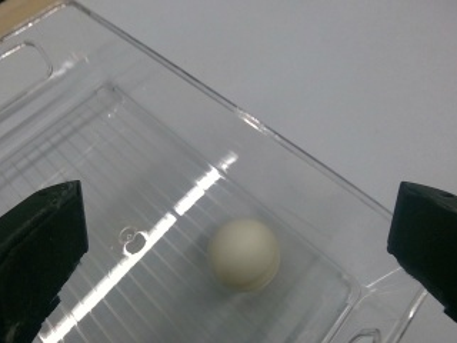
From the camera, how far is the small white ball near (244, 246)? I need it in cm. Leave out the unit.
18.6
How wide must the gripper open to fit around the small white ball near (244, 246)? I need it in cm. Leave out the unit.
4.4
